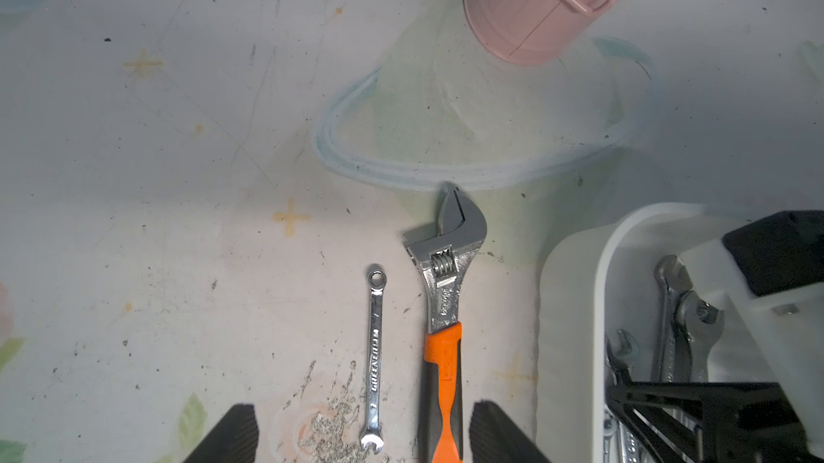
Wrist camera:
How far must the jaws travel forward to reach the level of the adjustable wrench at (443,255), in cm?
Around 12.4 cm.
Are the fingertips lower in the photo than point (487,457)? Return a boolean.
False.
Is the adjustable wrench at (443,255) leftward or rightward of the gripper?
Right.
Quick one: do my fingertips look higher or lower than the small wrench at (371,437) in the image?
Higher.
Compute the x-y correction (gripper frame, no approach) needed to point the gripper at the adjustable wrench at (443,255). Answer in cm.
Right: 5.3 cm; down: 3.4 cm.
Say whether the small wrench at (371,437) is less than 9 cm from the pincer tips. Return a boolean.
False
